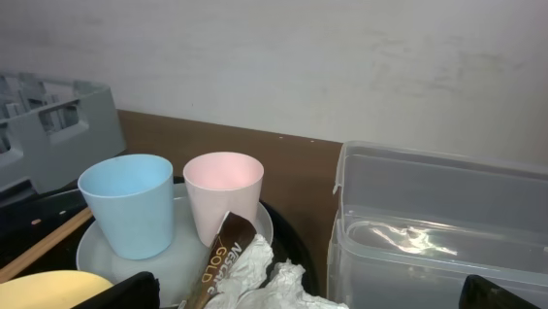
which way must the light blue cup near x=126, y=184 travel sideways to end up centred in the photo?
Right.
To land on the plate near x=176, y=266, should the light blue cup near x=126, y=184 move up or down on screen?
Down.
